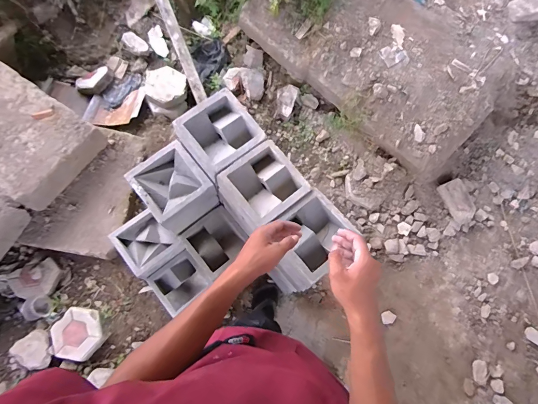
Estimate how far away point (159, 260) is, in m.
1.266
